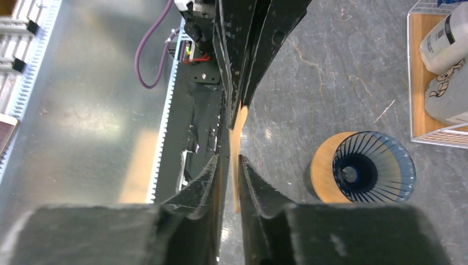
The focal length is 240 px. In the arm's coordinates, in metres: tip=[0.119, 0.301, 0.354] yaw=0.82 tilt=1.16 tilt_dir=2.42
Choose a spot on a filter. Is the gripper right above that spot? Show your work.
Filter: pixel (374, 171)
Going straight down, the gripper lands at: (241, 187)
Offset right in the picture ≈ 0.189 m
Offset up in the picture ≈ 0.012 m
Picture right, in the arm's axes = (cos(yaw), sin(yaw)) = (cos(0.82), sin(0.82)) = (0.682, 0.731)
Picture up, in the arm's axes = (-sin(yaw), cos(yaw)) = (-0.731, 0.682)
Move = offset right · picture right + offset up · picture up = 0.189 · (0.682, 0.731) + 0.012 · (-0.731, 0.682) = (0.120, 0.146) m
Goal = tip + move = (0.119, 0.301) + (0.120, 0.146) = (0.239, 0.447) m
Length of the move = √(0.120² + 0.146²) = 0.189 m
Lined up (within 0.02 m)? 0.189 ≥ 0.02, so no
